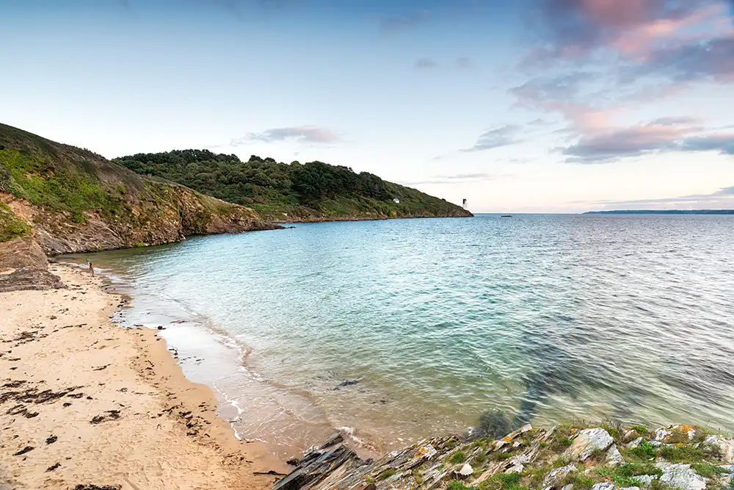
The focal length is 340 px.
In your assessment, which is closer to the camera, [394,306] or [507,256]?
[394,306]

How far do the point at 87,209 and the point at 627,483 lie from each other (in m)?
81.4

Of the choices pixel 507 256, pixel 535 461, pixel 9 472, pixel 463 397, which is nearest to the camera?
pixel 535 461

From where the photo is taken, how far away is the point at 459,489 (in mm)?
6688

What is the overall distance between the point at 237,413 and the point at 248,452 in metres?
2.64

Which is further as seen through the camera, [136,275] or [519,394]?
[136,275]

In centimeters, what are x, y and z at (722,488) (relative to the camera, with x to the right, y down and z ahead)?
(527, 360, 504)

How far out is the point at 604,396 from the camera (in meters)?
14.6

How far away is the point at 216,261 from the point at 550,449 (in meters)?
52.1

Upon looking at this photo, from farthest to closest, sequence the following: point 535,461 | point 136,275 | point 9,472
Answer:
point 136,275
point 9,472
point 535,461

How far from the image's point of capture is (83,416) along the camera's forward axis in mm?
12000

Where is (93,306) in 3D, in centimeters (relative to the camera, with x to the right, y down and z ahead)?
(-2093, 472, 2602)

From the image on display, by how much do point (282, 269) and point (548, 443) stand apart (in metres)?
41.7

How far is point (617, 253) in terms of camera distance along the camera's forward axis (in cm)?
6353

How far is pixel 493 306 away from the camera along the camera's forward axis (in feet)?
91.5

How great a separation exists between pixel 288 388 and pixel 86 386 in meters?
8.19

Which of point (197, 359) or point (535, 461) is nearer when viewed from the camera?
point (535, 461)

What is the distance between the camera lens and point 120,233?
67.2 m

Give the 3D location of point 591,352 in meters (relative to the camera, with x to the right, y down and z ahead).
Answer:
(12.50, 6.00, 18.89)

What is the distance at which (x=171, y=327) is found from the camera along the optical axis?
914 inches

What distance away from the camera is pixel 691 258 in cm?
5694

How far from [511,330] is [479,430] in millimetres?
11487

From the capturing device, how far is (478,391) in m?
15.0
